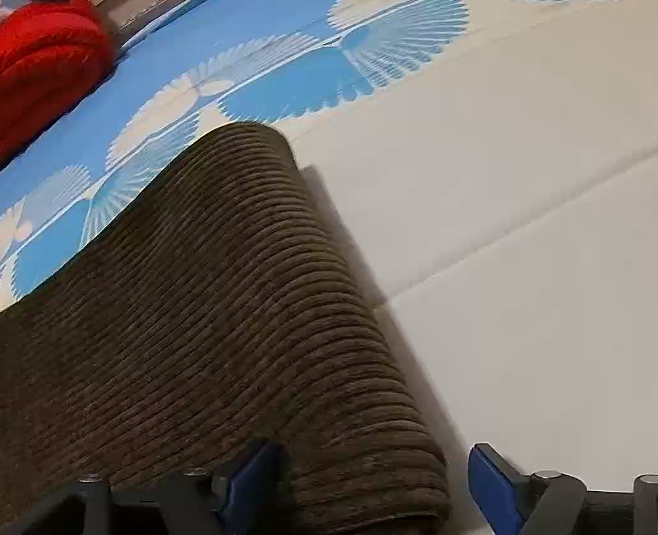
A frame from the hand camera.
Find the distance between the spot at (357, 410) and the camera. In millimeters, please. Roughly is fine. Reply in plain English. -> I'd estimate 140mm.
Find the distance between the spot at (516, 189) and the camera. In millimeters, please. Roughly is fine. Reply in plain English. -> I'd estimate 251mm.
Find the distance between the spot at (416, 534) and the camera. In millimeters, please. Roughly is fine. Reply in plain English. -> I'd estimate 119mm.
